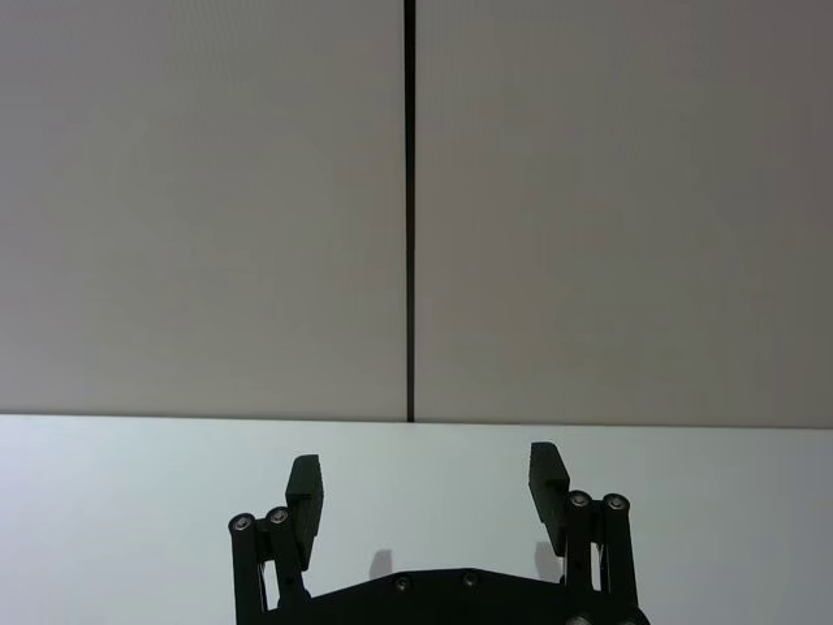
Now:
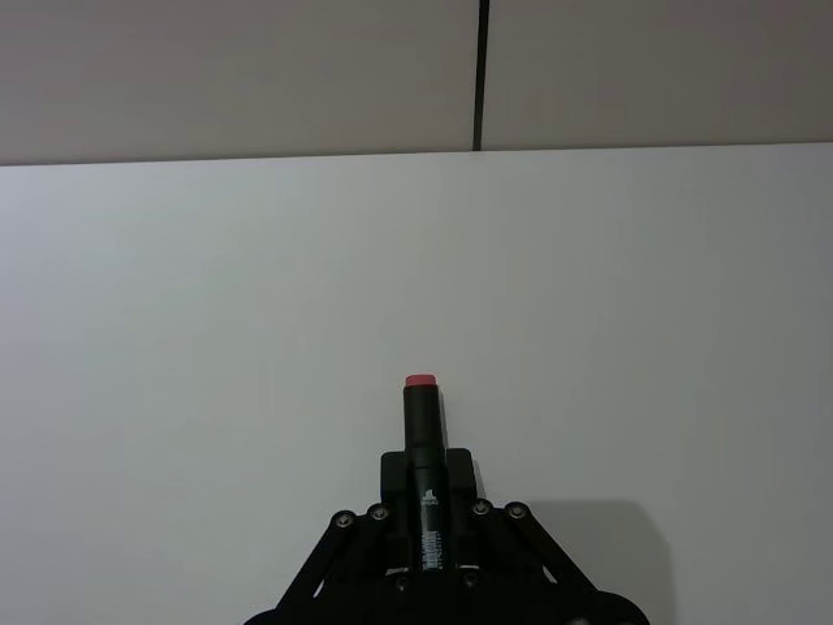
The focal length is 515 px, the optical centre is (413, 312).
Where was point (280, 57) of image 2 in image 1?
[241, 354]
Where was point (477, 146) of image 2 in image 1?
[410, 418]
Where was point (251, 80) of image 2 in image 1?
[216, 365]
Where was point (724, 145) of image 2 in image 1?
[620, 430]
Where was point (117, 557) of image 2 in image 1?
out of view
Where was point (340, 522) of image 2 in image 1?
on the gripper
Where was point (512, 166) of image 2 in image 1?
[437, 445]
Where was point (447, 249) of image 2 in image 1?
[372, 530]
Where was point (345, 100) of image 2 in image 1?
[295, 384]
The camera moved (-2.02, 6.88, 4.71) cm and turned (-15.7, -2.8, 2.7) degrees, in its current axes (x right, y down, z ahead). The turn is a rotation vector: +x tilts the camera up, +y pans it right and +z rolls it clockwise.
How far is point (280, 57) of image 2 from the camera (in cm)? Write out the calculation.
Same point in image 1: (241, 354)
Lens distortion: small
Corrected for the turn = (241, 354) rotated by (15.7, 2.8, -2.7) degrees = (265, 220)
Shift in y = 220 - 57 = 163 px
Pixels from centre = 220 - 312 = -92 px
Depth = (focal length · move down - pixels from centre · move ahead) / shift = (515 · 6.88 - (-92) · 4.71) / 163 = (3543.2 - (-433.32)) / 163 = 3976.52 / 163 = 24.4 cm
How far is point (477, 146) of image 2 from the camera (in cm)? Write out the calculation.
Same point in image 1: (410, 418)
Lens distortion: small
Corrected for the turn = (410, 418) rotated by (15.7, 2.8, -2.7) degrees = (437, 275)
Shift in y = 275 - 146 = 129 px
Pixels from centre = 275 - 312 = -37 px
Depth = (focal length · move down - pixels from centre · move ahead) / shift = (515 · 6.88 - (-37) · 4.71) / 129 = (3543.2 - (-174.27)) / 129 = 3717.47 / 129 = 28.8 cm
